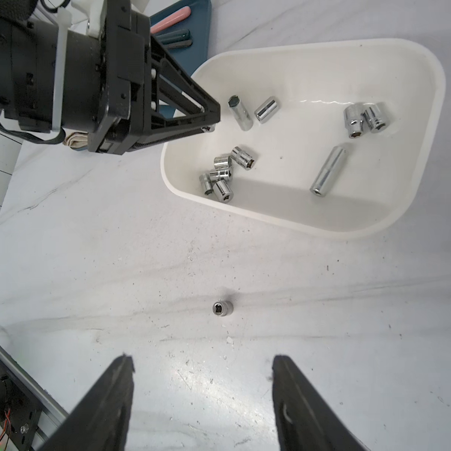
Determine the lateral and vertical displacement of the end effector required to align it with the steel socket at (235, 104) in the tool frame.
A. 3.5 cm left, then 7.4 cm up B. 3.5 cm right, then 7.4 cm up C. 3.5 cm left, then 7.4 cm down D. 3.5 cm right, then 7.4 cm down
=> B
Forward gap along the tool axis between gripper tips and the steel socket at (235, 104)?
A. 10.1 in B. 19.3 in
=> A
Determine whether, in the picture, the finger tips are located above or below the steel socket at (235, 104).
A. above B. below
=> B
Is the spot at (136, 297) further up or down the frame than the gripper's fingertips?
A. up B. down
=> A
